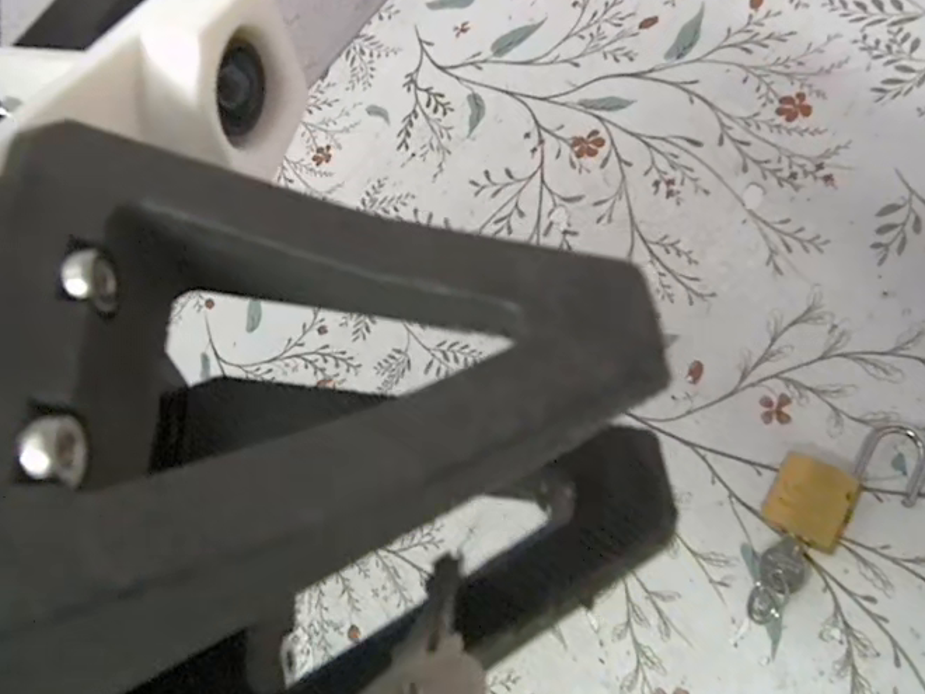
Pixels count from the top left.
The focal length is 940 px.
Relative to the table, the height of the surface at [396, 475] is 9.8 in.
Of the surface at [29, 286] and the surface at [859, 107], the surface at [859, 107] is lower.
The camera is 12.8 in above the table.
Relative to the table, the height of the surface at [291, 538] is 10.0 in.
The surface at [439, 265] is 9.7 in above the table.
